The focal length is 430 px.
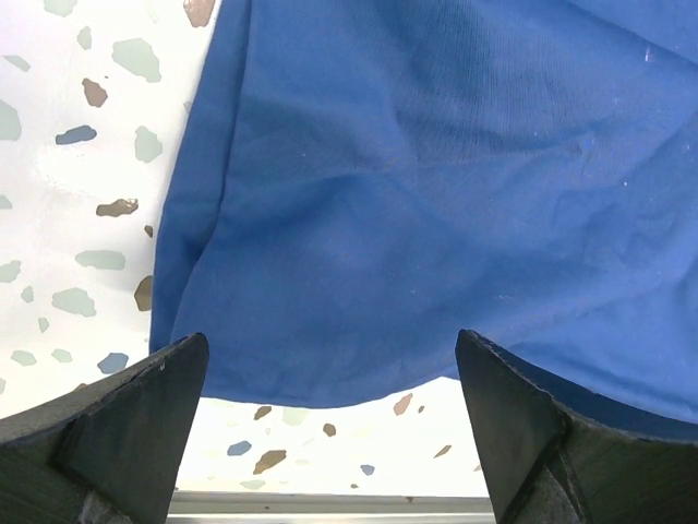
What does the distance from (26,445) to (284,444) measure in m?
0.24

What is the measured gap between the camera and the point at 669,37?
24.9 cm

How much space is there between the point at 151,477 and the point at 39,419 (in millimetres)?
37

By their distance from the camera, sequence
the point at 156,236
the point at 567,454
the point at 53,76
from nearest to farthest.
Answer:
the point at 567,454 → the point at 53,76 → the point at 156,236

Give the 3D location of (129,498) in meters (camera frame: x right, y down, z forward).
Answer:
(-0.051, 0.052, 0.094)

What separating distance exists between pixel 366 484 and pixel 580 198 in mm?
263

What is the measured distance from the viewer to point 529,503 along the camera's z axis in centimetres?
9.0

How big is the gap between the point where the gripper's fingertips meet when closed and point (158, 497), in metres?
0.07

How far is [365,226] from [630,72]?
0.606 feet

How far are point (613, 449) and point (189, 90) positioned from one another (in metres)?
0.20

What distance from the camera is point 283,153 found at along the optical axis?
0.688 ft

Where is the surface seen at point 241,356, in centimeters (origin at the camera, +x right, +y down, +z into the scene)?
(-6.2, 4.9, 22.9)

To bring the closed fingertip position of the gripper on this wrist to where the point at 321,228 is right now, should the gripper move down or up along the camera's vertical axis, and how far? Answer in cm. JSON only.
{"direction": "up", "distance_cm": 4.4}

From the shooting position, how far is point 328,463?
1.020ft

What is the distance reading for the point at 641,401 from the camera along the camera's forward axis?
0.36m

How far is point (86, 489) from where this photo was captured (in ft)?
0.26

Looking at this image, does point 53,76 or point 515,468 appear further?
point 53,76

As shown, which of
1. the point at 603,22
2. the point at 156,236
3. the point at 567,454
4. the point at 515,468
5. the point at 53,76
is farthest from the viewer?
the point at 603,22

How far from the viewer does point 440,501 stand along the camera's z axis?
37.5 centimetres

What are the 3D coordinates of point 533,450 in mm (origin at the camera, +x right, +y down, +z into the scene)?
(37, 38, 87)

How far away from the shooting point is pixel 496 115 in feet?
0.76

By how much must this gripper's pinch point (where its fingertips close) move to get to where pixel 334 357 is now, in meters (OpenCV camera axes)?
(-0.005, 0.029, 0.100)

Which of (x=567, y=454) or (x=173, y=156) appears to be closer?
(x=567, y=454)

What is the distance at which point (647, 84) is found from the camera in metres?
0.26

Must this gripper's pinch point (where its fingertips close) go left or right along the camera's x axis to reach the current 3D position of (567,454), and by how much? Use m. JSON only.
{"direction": "right", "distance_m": 0.045}

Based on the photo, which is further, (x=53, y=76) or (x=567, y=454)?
(x=53, y=76)
